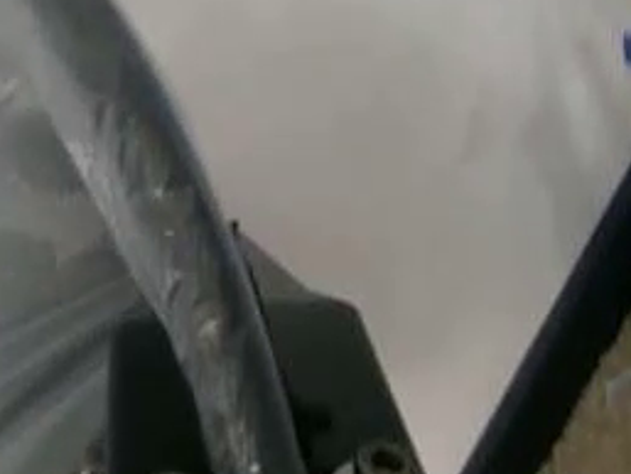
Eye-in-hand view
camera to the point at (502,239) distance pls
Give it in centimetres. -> 48.5 cm
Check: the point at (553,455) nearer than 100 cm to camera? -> Yes
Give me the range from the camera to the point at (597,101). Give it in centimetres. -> 48.5 cm
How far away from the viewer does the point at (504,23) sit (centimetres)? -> 44.2 cm
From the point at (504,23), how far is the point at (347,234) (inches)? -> 4.4 in
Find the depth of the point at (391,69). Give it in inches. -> 16.5 in
